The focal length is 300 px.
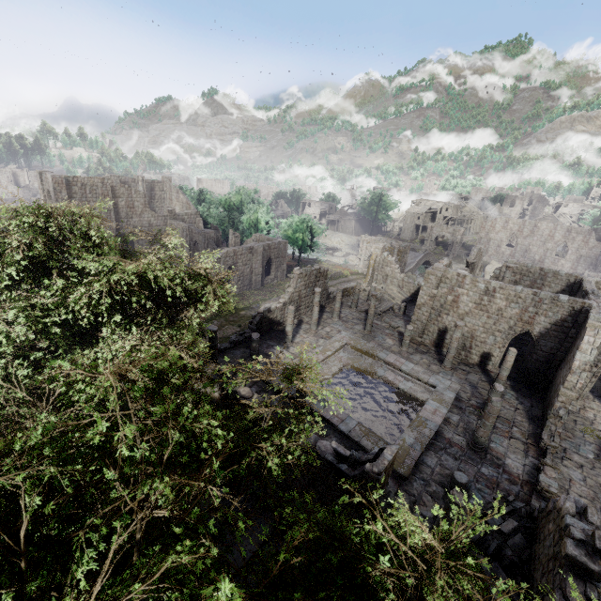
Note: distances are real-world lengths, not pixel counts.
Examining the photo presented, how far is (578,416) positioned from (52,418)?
1083 inches

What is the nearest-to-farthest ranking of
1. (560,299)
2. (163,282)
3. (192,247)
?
(163,282)
(560,299)
(192,247)

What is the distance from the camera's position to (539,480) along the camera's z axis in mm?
13961

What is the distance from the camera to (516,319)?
72.1 ft

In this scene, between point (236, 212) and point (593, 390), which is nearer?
point (593, 390)

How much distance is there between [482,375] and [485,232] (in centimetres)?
5264

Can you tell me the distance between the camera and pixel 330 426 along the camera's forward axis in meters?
16.6

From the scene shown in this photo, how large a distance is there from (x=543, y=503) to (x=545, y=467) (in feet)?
13.0

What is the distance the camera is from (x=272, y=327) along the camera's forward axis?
26078mm

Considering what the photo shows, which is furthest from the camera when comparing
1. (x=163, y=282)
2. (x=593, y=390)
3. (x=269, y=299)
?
(x=269, y=299)

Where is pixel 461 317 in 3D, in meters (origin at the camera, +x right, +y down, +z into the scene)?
(13.06, 1.41, 24.36)

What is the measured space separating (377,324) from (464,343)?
7.58 m

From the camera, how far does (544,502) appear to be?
11.7m

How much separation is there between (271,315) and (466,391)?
15.5m

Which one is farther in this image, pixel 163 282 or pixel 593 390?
pixel 593 390

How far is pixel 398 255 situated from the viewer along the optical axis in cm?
4569

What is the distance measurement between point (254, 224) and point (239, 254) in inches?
613

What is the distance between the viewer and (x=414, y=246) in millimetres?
75375

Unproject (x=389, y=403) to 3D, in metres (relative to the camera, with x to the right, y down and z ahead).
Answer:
(5.72, 6.62, 19.36)

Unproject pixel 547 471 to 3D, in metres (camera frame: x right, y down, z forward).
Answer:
(11.91, 8.25, 14.46)

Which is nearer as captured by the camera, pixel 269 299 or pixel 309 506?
pixel 309 506

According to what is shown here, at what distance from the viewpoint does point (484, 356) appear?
23984 mm

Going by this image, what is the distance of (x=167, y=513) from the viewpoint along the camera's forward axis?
4125 millimetres
